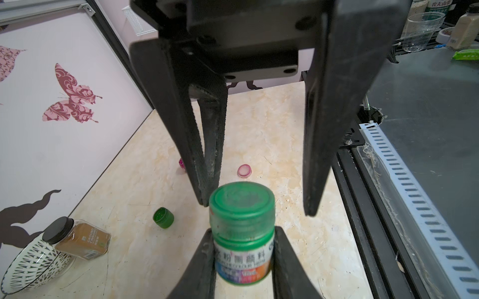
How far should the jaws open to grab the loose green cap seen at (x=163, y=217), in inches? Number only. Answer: 1.7
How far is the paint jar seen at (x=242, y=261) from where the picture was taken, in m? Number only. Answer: 0.077
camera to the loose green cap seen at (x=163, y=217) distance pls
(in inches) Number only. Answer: 13.9
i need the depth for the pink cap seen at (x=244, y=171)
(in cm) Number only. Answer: 42.1
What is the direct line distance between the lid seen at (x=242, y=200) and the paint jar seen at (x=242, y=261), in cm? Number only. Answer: 2.5
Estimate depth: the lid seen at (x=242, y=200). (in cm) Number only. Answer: 8.3
